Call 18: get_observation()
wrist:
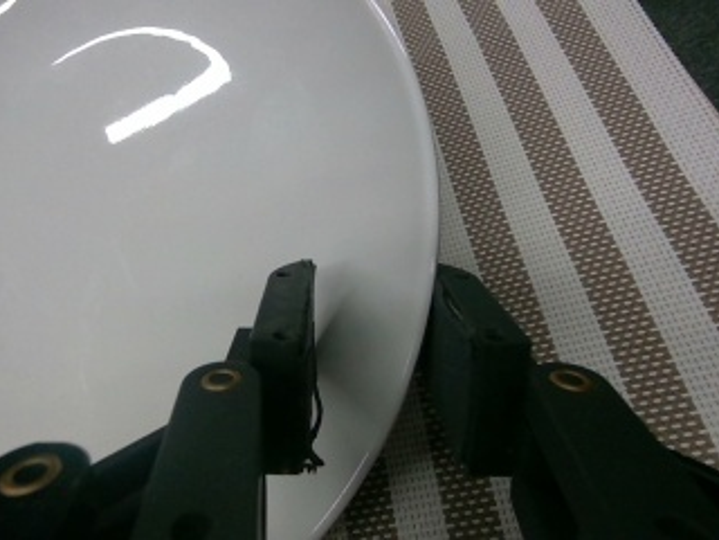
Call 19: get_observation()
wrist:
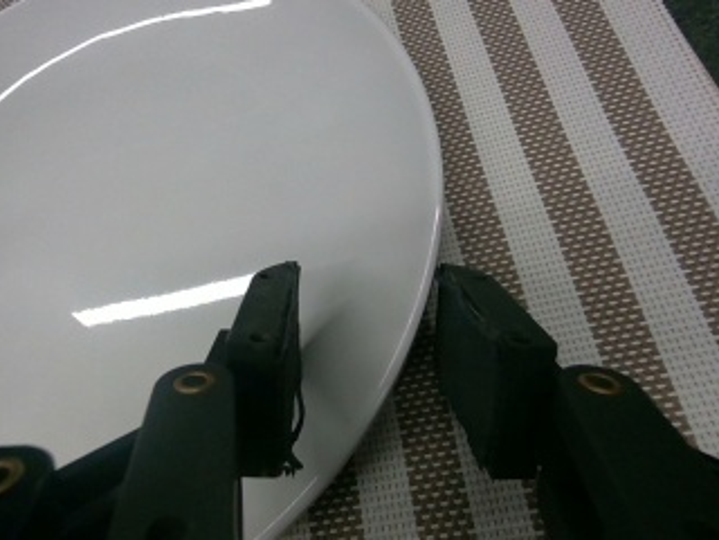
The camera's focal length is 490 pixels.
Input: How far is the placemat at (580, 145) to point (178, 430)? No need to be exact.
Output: Approx. 5 inches
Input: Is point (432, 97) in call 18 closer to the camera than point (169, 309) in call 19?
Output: No
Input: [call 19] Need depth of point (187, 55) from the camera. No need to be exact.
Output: Approx. 6 inches
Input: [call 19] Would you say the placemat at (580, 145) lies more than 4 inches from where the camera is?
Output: Yes
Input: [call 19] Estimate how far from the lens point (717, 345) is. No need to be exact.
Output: Approx. 4 inches
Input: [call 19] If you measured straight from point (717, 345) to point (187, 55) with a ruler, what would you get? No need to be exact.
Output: Approx. 7 inches
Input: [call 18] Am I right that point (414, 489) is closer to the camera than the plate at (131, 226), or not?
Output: Yes
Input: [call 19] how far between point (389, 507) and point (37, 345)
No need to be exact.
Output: Approx. 4 inches
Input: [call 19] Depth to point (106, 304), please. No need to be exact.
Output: Approx. 5 inches
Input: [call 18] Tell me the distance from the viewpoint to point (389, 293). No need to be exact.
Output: Approx. 4 inches
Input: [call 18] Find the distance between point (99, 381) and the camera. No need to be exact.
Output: Approx. 5 inches
